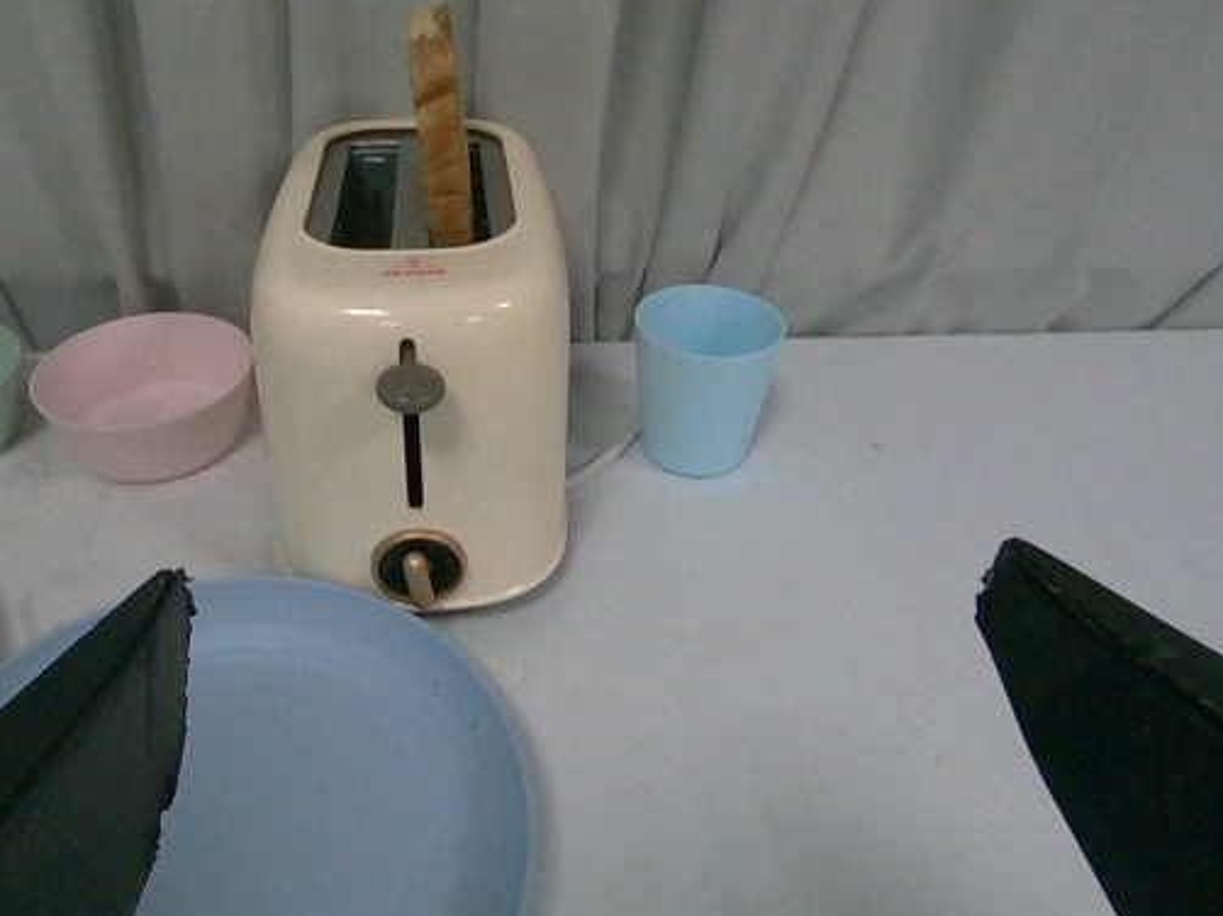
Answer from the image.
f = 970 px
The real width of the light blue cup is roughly 0.07 metres.
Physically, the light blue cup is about 0.10 metres in length.
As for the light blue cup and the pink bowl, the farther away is the pink bowl.
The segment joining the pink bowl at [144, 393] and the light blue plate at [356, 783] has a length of 0.30 metres.
